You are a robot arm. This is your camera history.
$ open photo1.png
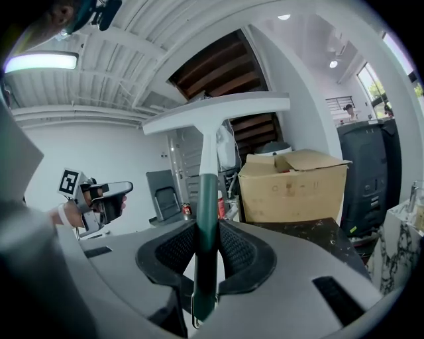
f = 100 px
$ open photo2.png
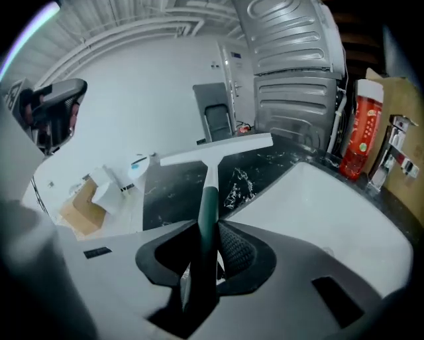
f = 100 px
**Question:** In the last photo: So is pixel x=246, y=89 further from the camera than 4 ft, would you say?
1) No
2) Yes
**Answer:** 2) Yes

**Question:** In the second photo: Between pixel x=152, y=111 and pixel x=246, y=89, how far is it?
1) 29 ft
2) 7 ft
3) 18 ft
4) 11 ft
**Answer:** 2) 7 ft

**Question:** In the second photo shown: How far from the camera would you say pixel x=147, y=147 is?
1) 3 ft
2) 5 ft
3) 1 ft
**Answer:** 2) 5 ft

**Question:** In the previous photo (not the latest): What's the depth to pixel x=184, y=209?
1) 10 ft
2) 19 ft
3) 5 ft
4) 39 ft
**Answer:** 3) 5 ft

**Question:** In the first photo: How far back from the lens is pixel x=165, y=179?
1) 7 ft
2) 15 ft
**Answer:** 1) 7 ft

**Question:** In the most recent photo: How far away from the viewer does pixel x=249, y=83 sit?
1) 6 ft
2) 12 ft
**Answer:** 1) 6 ft

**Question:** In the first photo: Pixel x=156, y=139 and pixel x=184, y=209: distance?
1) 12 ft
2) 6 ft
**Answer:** 2) 6 ft

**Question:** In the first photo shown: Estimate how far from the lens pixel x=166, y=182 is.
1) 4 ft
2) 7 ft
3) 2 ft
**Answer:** 2) 7 ft

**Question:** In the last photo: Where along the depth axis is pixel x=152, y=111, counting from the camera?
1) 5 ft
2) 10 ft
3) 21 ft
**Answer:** 1) 5 ft

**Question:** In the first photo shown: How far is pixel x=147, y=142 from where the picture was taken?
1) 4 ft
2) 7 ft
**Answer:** 2) 7 ft

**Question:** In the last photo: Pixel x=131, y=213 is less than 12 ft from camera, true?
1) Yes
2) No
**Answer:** 1) Yes

